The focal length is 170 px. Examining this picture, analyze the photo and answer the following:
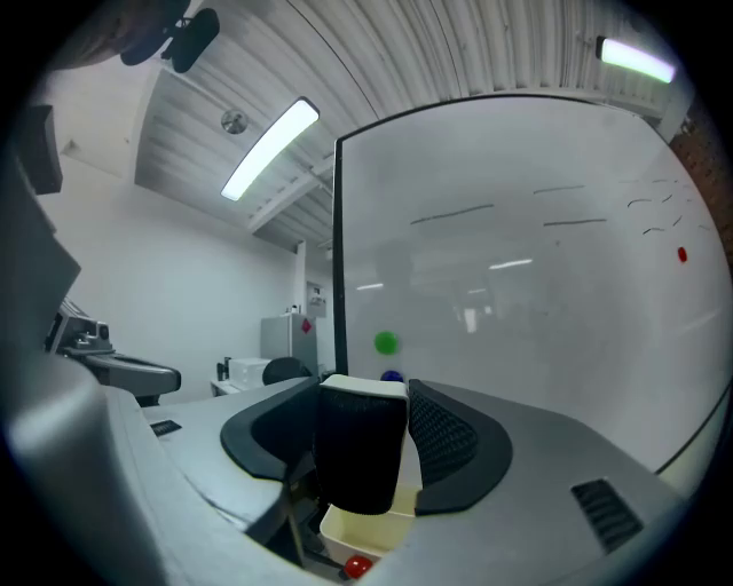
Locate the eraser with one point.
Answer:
(359, 453)

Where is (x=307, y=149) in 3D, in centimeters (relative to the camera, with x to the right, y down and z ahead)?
(-60.4, -149.0, 143.4)

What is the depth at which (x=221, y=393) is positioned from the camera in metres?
1.462

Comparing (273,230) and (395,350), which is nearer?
(395,350)

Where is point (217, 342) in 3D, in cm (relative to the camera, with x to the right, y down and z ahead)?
(-180.7, 60.3, 167.5)

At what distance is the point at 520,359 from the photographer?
0.509 feet

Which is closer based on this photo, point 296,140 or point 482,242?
point 482,242

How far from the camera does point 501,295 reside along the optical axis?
0.181 m

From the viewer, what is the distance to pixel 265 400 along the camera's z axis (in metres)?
0.062

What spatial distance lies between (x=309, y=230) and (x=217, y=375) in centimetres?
256.2

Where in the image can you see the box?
[369,533]

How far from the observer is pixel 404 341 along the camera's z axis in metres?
0.219

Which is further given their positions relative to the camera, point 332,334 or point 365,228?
point 332,334

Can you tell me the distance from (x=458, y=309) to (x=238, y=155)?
2.322 m

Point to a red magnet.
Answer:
(359, 565)

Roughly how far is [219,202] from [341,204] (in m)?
2.596

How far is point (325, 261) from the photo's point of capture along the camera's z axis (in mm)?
3446

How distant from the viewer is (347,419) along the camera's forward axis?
83mm

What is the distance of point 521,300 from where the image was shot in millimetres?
169

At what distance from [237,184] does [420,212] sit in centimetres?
180.0
